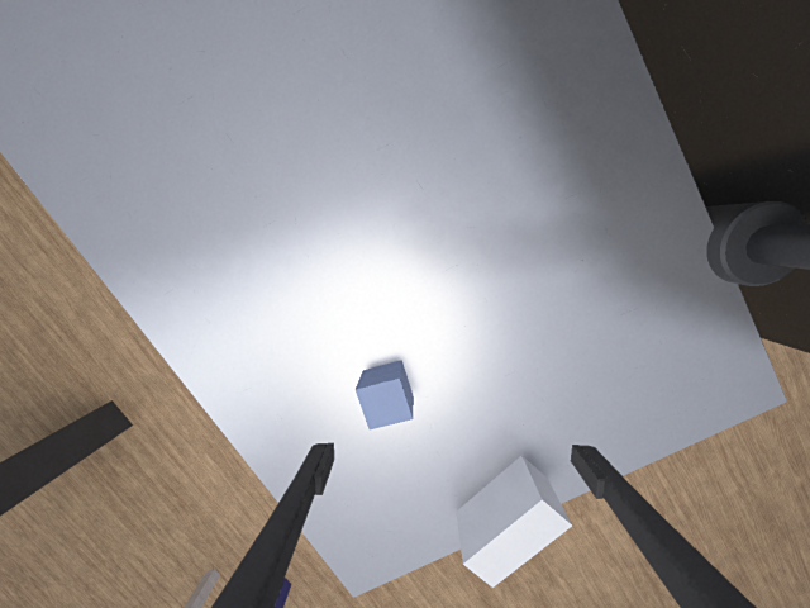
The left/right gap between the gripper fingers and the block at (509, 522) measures 9.8 cm right.
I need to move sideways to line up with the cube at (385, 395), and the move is 4.5 cm left.
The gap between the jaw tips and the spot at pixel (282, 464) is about 41.8 cm.
